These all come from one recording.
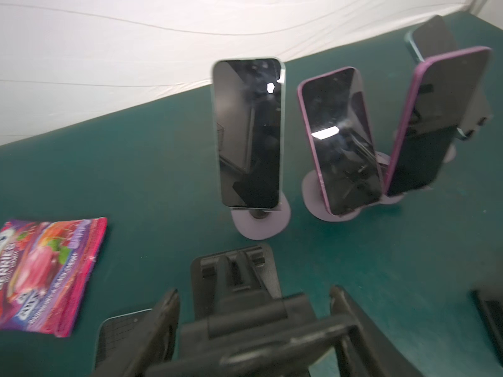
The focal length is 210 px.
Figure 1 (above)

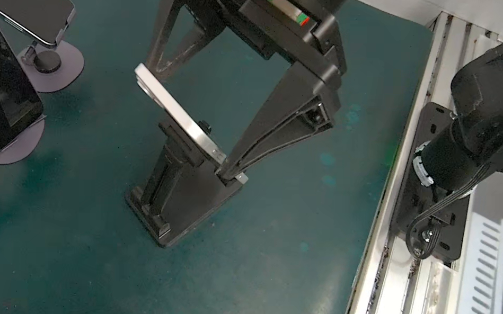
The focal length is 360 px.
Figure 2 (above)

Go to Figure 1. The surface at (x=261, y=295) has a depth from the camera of 9.0 cm.
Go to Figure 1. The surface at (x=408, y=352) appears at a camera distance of 22.5 cm.
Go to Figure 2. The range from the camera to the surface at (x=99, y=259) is 31.9 cm.
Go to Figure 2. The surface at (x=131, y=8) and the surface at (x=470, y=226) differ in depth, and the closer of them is the surface at (x=470, y=226).
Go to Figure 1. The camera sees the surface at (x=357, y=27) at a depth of 48.9 cm.
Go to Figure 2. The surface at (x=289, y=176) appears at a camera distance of 42.1 cm.
